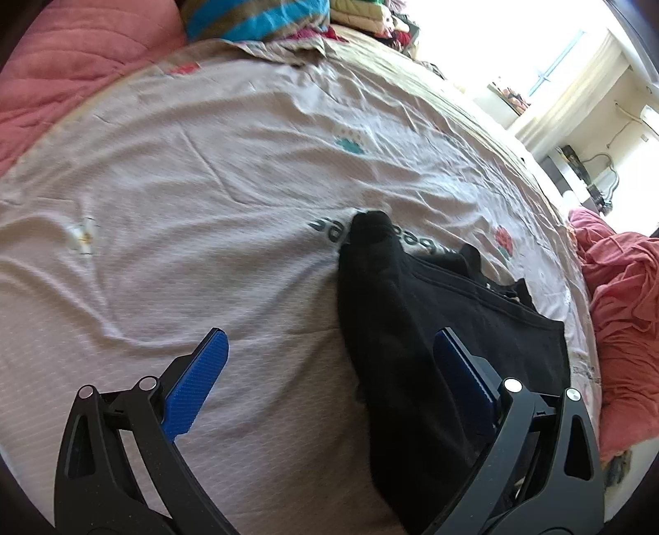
Prompt: The patterned bedsheet located at (206, 185) is how far from the camera?
Response: About 17.9 cm.

Prompt: The black garment located at (433, 313) is how far from the camera?
Response: About 18.3 cm.

Prompt: The spot at (242, 245) is how far from the camera?
Response: About 16.4 cm.

